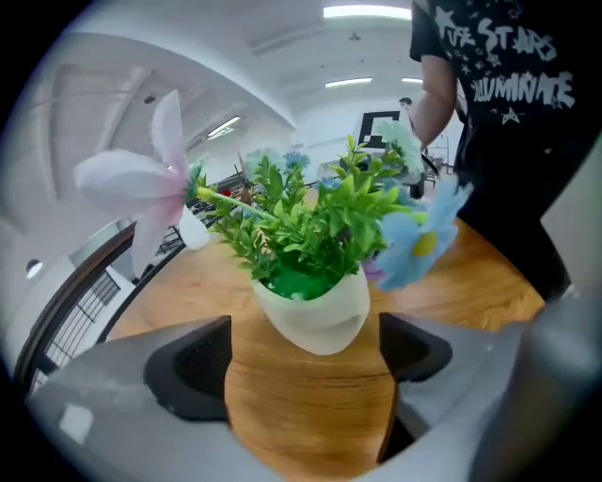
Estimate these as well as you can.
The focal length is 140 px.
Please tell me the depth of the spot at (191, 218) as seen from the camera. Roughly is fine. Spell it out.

Forty-five centimetres.

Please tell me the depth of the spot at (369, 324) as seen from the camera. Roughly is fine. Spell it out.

Fourteen centimetres.

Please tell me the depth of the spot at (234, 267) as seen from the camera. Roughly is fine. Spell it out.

Thirty centimetres.

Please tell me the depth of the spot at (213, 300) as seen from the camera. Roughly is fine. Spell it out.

Twenty-three centimetres.

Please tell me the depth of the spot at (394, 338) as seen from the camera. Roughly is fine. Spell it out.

Eight centimetres.

